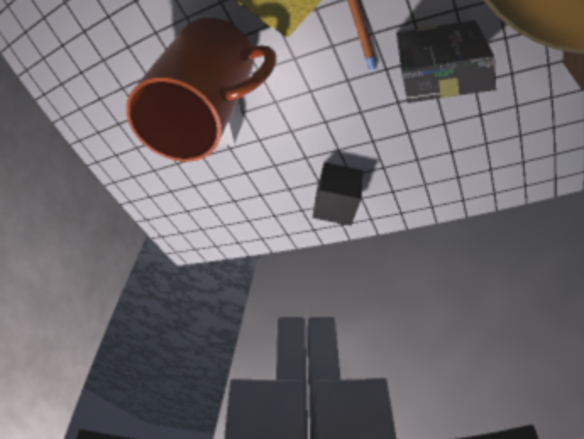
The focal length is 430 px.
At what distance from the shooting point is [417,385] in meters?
0.59

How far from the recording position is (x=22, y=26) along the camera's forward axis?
1.216ft

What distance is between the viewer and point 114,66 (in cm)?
39.9

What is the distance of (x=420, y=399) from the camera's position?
0.57 metres

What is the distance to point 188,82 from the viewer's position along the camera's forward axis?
0.917 feet

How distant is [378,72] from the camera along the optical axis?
0.36m

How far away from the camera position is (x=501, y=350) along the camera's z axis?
0.56 m

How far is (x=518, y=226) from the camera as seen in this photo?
68.4 cm
